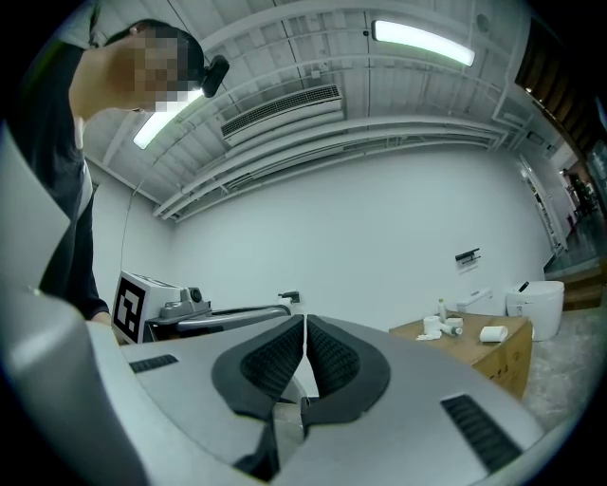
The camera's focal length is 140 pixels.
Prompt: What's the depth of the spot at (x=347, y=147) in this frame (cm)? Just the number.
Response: 153.9

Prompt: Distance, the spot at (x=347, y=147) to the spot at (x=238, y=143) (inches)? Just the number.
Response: 50.6

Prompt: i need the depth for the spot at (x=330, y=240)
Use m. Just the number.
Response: 1.337

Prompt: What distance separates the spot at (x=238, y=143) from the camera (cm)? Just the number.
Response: 131.6

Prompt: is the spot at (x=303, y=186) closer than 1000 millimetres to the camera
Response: No.

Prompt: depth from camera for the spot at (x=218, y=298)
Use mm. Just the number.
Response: 1440

